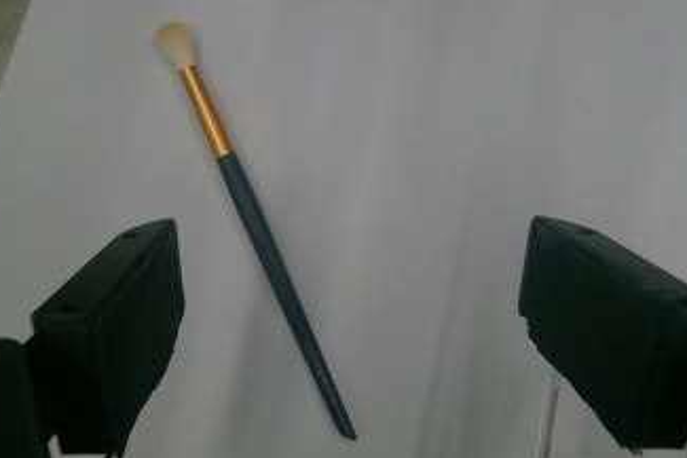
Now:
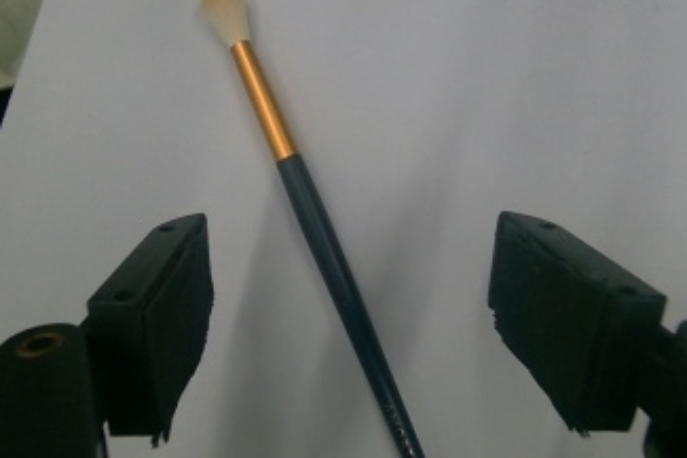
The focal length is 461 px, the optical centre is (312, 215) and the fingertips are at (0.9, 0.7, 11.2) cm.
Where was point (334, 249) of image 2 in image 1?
[269, 241]
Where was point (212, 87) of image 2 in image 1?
[165, 102]
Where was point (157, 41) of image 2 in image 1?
[119, 64]
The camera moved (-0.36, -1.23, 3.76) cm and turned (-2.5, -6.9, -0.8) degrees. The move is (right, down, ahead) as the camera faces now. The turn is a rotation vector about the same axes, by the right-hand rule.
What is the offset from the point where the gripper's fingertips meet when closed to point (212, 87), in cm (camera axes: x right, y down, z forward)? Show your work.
Same point in image 1: (165, 102)
Lens distortion: small, but the point shifts too little to triangulate reliably
Depth ≈ 13.6 cm
Right of the camera = (x - centre x) × depth / focal length = (212 - 312) × 13.6 / 461 = -3.0 cm
Down from the camera = (y - centre y) × depth / focal length = (87 - 215) × 13.6 / 461 = -3.8 cm
Offset = (right, down, depth) - fingertips = (-3.0, -3.8, 13.6) - (0.9, 0.7, 11.2) = (-3.9, -4.5, 2.4) cm
Would the fingertips close on that exact spot? no
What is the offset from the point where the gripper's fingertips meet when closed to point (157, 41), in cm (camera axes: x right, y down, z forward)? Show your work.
Same point in image 1: (119, 64)
Lens distortion: small
Corrected for the turn = (119, 64) rotated by (2.5, 6.9, 0.8) degrees = (181, 46)
Shift in x = 181 - 157 = 24 px
Pixels from centre = 181 - 312 = -131 px
Depth = (focal length × move right - pixels from centre × move ahead) / shift = (461 × (-0.36) - (-131) × 3.76) / 24 = (-165.96 - (-492.56)) / 24 = 326.6 / 24 = 13.6 cm
Right of the camera = (x - centre x) × depth / focal length = (157 - 312) × 13.6 / 461 = -4.6 cm
Down from the camera = (y - centre y) × depth / focal length = (41 - 215) × 13.6 / 461 = -5.1 cm
Offset = (right, down, depth) - fingertips = (-4.6, -5.1, 13.6) - (0.9, 0.7, 11.2) = (-5.5, -5.8, 2.4) cm
Would the fingertips close on that exact spot? no
